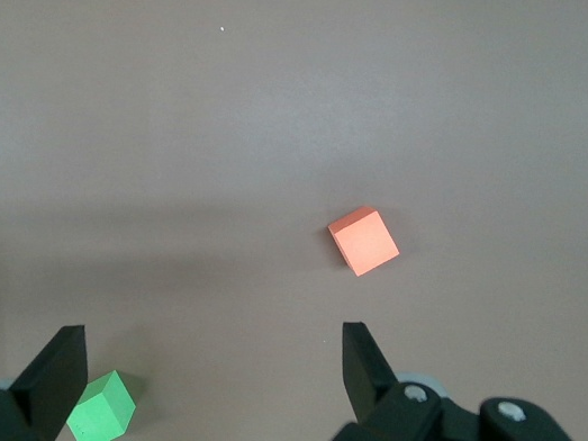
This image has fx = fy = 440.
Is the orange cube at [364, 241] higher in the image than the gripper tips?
yes
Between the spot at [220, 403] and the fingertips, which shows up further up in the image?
the fingertips
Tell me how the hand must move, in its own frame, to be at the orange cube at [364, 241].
6.5 inches right, 2.7 inches down, 14.5 inches forward
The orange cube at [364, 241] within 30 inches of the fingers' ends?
yes
